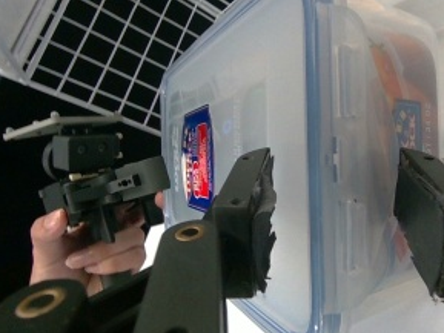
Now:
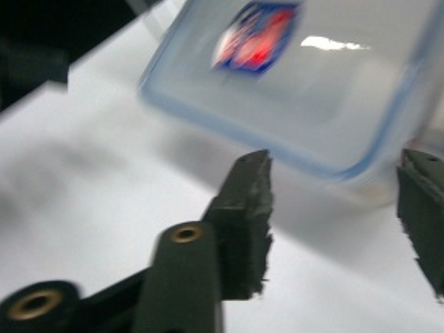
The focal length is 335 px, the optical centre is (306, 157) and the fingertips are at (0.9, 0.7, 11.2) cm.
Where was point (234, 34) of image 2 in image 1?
[186, 165]
